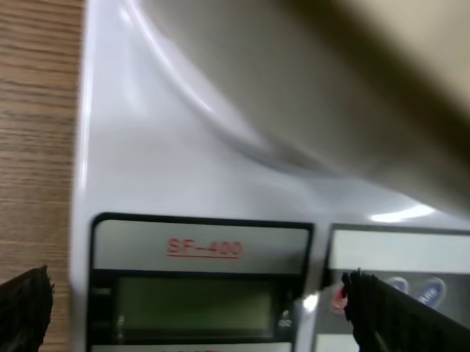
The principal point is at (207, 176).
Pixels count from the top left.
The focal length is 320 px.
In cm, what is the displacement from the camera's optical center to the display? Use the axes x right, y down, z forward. (-0.5, 4.0, 9.8)
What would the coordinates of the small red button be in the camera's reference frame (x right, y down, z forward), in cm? (4.5, 4.0, 10.5)
